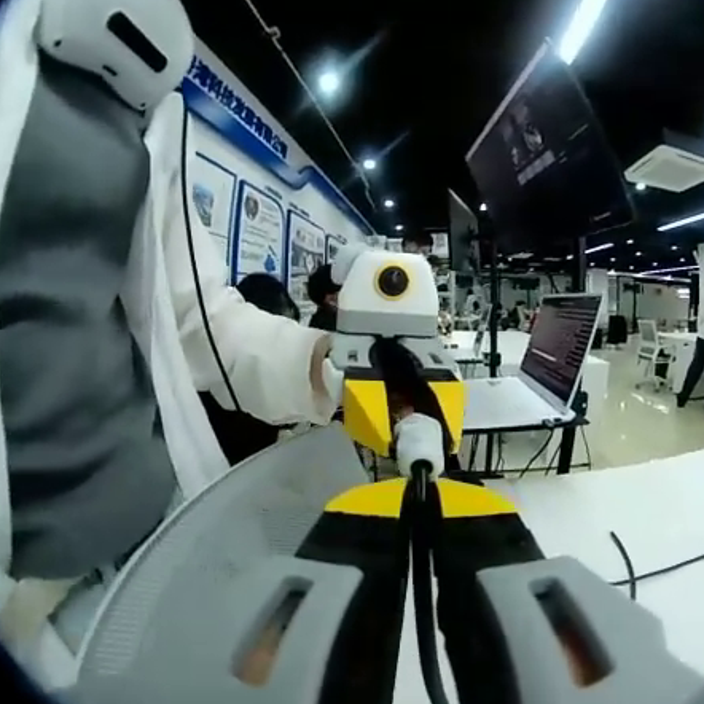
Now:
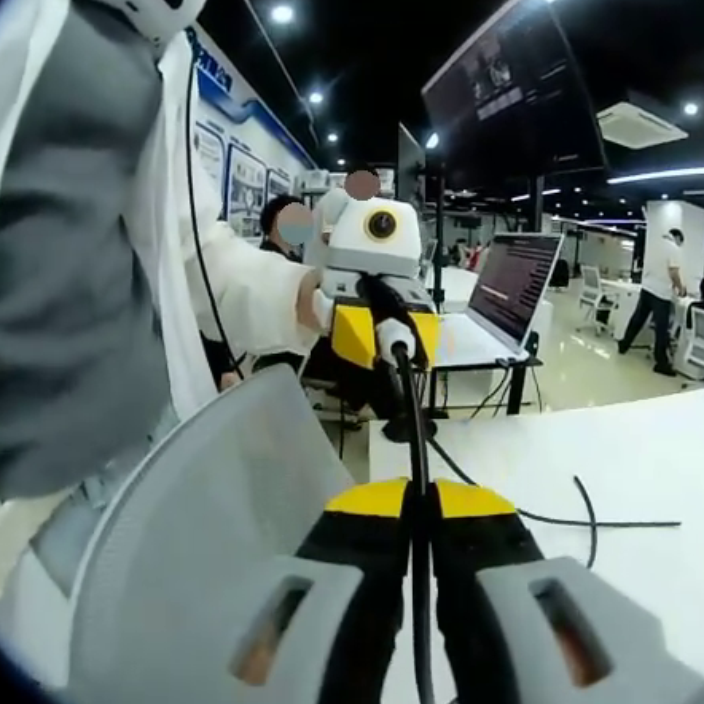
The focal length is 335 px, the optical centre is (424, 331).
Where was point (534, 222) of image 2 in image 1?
[579, 281]
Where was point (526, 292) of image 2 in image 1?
[571, 352]
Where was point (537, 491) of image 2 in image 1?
[578, 546]
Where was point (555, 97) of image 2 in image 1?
[583, 157]
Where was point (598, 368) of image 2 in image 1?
[657, 424]
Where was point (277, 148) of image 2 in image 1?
[336, 215]
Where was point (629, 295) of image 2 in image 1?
[686, 345]
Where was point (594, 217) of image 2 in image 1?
[649, 268]
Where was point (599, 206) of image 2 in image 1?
[652, 256]
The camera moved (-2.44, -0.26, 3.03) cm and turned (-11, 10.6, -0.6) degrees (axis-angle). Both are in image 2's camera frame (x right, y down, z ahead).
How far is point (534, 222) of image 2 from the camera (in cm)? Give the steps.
Match in image 1: (579, 281)
Lens distortion: too large to triangulate
Depth by eye ≈ 71.2 cm
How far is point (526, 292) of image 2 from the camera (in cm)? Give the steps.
Match in image 1: (571, 352)
Lens distortion: too large to triangulate
Depth by eye ≈ 65.9 cm
